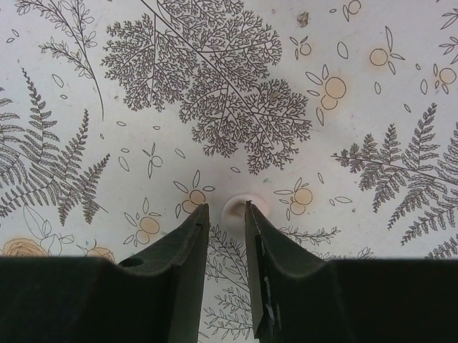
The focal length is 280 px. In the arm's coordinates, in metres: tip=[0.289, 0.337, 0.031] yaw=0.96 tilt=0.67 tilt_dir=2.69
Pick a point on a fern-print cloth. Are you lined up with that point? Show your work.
Fern-print cloth: pixel (147, 110)
Spot straight below the gripper: (230, 201)
Offset right in the picture: about -0.047 m
Offset up in the picture: about 0.053 m
Picture right, in the arm's axes = (cos(yaw), sin(yaw)) = (cos(0.96), sin(0.96)) = (0.574, 0.819)
Picture up, in the arm's axes = (-sin(yaw), cos(yaw)) = (-0.819, 0.574)
Move = offset right * picture right + offset up * picture up = -0.047 * (0.574, 0.819) + 0.053 * (-0.819, 0.574) = (-0.070, -0.008) m
New position = tip + move = (0.289, 0.337) + (-0.070, -0.008) = (0.219, 0.329) m
Length of the move = sqrt((-0.070)^2 + (-0.008)^2) = 0.070 m
Lined up (within 0.02 m)? 0.070 >= 0.02, so no
